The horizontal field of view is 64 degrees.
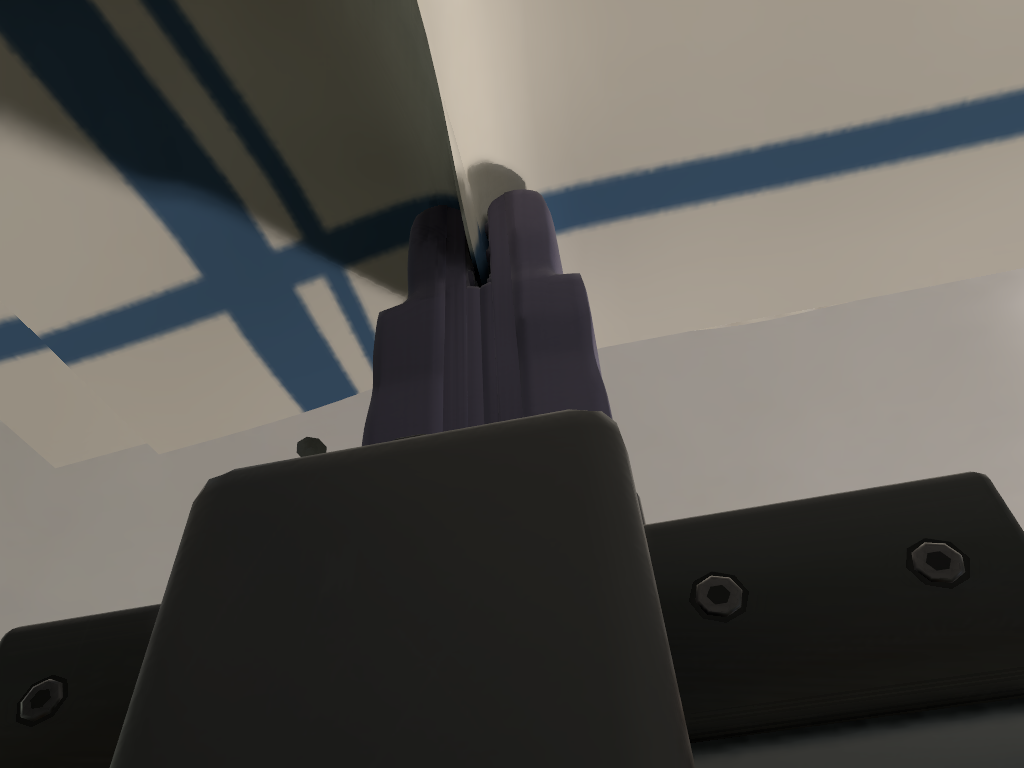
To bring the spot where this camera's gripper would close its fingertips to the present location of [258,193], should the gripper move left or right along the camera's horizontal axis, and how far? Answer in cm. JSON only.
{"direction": "left", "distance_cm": 4.2}

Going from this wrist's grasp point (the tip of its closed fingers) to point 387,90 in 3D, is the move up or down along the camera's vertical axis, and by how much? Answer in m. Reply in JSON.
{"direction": "up", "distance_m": 0.025}

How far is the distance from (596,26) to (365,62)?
0.124 ft

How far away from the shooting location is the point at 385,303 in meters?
0.165

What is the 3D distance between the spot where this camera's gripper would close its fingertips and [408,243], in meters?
0.016

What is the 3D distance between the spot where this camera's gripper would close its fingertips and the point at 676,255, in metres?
0.036

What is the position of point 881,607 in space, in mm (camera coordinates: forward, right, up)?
(65, 29, -18)

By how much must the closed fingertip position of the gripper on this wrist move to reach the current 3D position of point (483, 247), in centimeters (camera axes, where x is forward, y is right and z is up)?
(-2.0, -0.1, -0.1)

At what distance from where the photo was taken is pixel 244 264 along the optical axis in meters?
0.158

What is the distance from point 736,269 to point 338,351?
0.276 ft

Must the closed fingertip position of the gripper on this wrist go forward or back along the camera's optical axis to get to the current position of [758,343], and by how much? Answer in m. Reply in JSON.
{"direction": "forward", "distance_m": 0.025}

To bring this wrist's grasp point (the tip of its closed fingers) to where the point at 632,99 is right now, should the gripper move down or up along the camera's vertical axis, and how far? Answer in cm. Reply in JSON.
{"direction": "up", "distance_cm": 2.5}

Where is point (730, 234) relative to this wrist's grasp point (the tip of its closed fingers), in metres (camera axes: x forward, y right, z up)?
(0.002, 0.046, 0.005)

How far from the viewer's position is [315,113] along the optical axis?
0.138 metres

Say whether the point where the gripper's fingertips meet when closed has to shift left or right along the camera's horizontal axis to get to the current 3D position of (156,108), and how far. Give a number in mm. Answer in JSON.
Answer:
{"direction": "left", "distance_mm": 56}

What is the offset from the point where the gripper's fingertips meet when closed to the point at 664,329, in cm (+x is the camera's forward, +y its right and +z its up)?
(1.6, 3.6, -1.2)

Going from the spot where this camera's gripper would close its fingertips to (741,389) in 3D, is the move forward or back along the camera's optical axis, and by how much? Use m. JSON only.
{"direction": "forward", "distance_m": 0.035}

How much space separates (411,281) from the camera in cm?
13.2

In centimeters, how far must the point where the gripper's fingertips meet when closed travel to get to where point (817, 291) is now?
6.8

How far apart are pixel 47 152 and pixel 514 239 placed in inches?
3.28
